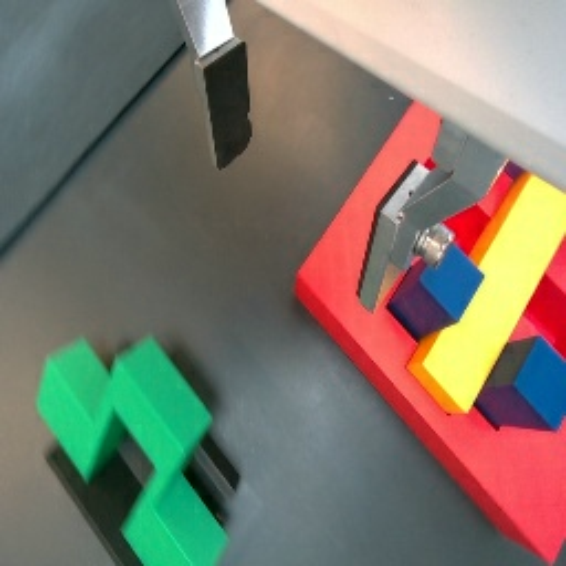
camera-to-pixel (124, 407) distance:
218 millimetres
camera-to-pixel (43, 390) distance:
255 millimetres
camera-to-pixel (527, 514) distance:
239 millimetres
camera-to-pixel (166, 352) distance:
306 millimetres
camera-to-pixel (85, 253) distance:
319 millimetres
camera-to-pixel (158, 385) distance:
218 millimetres
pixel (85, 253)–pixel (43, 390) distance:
103 millimetres
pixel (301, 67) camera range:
359 millimetres
